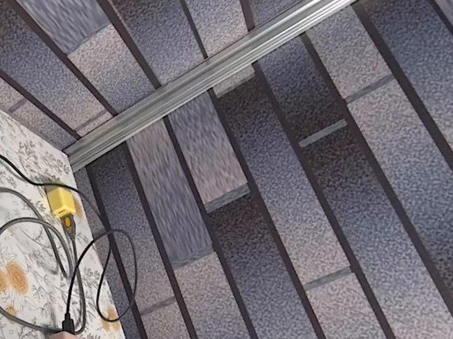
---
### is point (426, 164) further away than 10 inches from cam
Yes

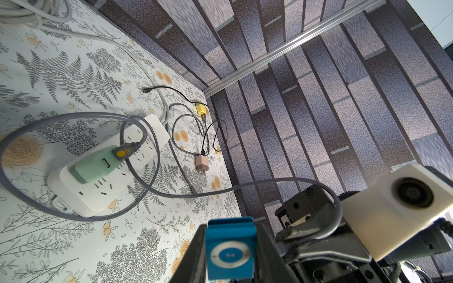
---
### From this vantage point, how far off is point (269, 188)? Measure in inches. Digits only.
29.8

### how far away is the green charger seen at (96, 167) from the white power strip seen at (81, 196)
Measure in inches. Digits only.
1.9

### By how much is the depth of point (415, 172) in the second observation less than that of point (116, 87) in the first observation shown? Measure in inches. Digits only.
28.0

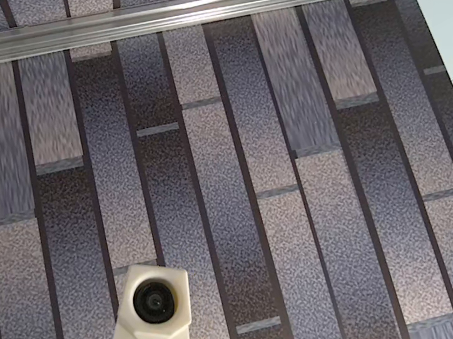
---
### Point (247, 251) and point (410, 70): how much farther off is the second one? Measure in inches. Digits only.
6.3

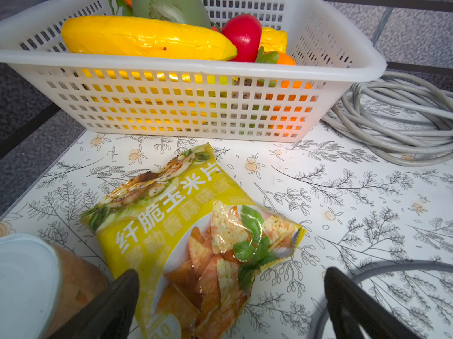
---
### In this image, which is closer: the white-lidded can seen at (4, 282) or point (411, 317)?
white-lidded can seen at (4, 282)

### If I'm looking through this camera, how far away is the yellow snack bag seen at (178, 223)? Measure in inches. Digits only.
5.2

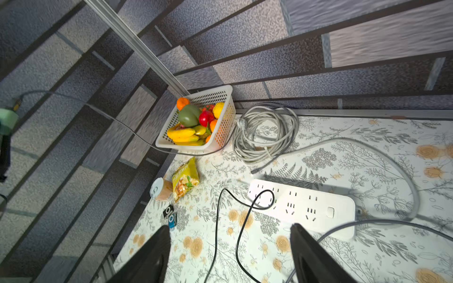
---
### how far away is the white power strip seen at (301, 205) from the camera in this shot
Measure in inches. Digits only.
13.6

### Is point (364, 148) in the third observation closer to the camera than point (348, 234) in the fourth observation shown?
No

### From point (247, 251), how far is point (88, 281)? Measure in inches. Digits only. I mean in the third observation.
10.0

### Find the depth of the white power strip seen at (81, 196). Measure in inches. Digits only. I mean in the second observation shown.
8.0

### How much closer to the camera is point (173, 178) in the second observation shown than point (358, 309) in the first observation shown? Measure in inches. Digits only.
13.8

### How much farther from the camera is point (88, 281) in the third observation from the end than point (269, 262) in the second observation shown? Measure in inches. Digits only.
21.3

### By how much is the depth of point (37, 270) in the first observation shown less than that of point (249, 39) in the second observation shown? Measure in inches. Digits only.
5.4

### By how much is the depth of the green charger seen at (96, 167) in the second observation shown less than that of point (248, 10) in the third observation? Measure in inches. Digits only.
24.2

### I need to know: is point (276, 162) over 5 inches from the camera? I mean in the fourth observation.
Yes

